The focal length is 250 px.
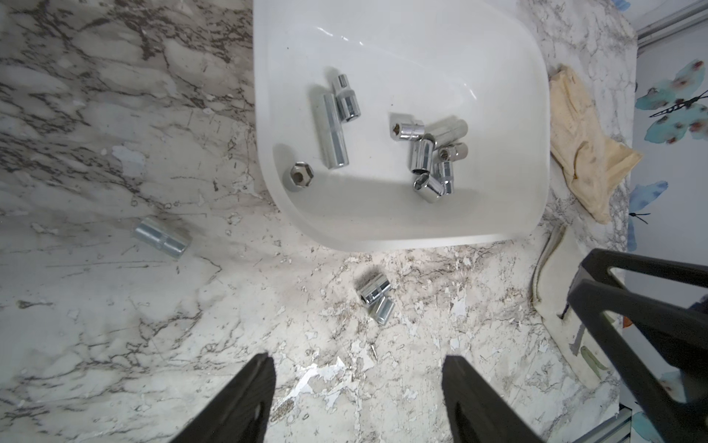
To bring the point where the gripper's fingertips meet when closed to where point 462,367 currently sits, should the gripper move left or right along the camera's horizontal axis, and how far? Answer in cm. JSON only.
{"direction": "right", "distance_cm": 3.6}

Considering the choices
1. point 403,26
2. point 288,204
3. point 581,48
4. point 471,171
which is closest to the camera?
point 288,204

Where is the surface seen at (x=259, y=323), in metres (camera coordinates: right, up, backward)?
(-0.069, -0.064, -0.174)

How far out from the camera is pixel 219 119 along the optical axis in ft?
0.52

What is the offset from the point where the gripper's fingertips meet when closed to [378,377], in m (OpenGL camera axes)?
(0.019, -0.075, -0.125)

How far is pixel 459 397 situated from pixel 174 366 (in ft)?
0.54

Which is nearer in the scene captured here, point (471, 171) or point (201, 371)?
point (201, 371)

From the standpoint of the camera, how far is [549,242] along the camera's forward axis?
0.35 meters

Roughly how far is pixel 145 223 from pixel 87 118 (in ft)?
0.20

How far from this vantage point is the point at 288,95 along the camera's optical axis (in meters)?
0.18

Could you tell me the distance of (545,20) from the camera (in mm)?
341

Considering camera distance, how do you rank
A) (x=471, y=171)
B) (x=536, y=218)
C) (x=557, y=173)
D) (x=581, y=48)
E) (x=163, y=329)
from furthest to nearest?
(x=581, y=48) > (x=557, y=173) > (x=471, y=171) > (x=536, y=218) > (x=163, y=329)

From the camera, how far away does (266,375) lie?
93mm

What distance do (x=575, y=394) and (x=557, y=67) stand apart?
0.47 metres

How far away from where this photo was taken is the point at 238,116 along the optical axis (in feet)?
0.54

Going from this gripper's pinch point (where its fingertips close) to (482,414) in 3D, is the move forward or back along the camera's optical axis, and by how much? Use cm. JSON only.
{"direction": "back", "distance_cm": 2.8}

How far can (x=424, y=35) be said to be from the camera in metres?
0.20

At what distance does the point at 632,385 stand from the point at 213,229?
0.23 meters

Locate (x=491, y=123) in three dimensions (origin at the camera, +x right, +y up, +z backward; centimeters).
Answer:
(13.9, 9.9, -25.7)

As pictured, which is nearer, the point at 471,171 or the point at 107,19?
the point at 107,19

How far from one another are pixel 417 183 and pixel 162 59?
0.653 ft

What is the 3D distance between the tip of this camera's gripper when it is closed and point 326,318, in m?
0.11

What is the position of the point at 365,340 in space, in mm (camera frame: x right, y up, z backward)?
(8, -93, -215)

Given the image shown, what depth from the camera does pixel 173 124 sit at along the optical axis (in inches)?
5.85

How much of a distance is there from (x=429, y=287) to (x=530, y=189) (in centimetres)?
12.6

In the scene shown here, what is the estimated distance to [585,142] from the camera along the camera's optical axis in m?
0.38
